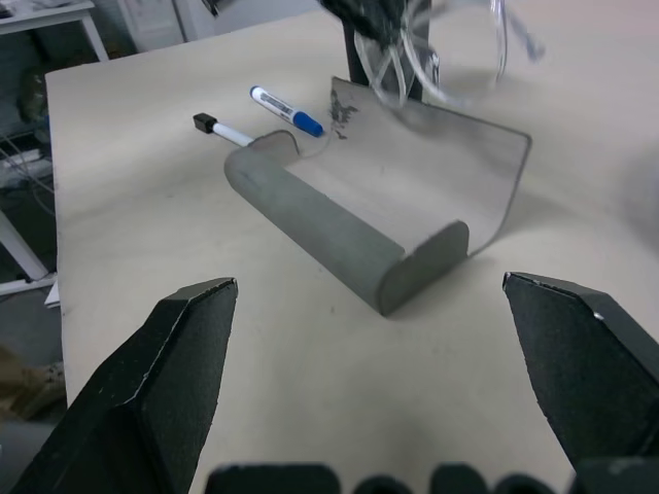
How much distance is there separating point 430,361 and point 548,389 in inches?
2.87

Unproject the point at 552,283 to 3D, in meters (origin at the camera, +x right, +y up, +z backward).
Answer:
(0.049, -0.008, -0.086)

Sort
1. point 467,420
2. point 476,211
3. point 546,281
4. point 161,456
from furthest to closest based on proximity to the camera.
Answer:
point 476,211
point 467,420
point 546,281
point 161,456

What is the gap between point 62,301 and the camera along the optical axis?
8.10 inches

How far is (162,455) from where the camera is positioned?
0.205 feet

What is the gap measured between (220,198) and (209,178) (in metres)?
0.029

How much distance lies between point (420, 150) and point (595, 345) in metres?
0.178

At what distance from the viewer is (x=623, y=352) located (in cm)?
6.3

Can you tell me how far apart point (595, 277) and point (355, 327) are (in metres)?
0.107

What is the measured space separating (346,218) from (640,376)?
0.133 meters

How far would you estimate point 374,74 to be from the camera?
212 mm

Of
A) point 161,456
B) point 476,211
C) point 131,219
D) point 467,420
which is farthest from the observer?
point 131,219

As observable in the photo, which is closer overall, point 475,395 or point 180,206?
point 475,395

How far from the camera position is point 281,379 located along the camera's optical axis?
155 millimetres

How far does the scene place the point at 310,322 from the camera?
17.5 centimetres

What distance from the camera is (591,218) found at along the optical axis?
20.3 cm

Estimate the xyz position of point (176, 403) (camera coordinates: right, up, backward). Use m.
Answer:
(-0.025, -0.026, -0.067)

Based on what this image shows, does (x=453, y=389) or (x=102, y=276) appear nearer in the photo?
(x=453, y=389)

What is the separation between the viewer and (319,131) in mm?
310

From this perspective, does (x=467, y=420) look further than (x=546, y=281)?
Yes

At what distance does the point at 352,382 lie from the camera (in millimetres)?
151

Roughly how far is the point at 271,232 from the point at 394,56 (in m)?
0.109

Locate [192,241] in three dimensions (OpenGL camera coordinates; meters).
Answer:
(-0.074, 0.004, -0.228)
